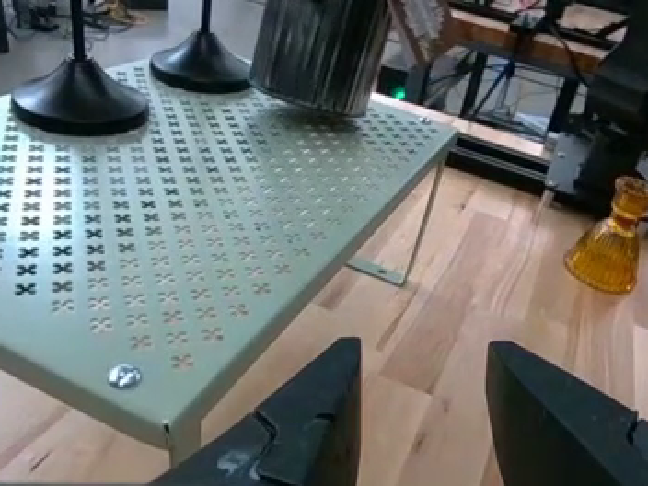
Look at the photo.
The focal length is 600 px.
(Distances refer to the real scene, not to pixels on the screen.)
Between the spot at <376, 11> and the spot at <63, 122>, the distance is 0.183 metres.
Relative to the camera, the spot at <354, 312> sits at a depth of 0.453 metres.
A string stretched from the spot at <300, 477> to the spot at <100, 8> would measure 4.242 metres.
The z-distance from the camera to the spot at <376, 11> is 0.355 metres.
The spot at <337, 83> appears at a camera distance of 0.367 metres.
In camera coordinates, the spot at <630, 299> has a depth of 0.523 metres.
The photo places the spot at <63, 122> at a depth of 0.319 metres.
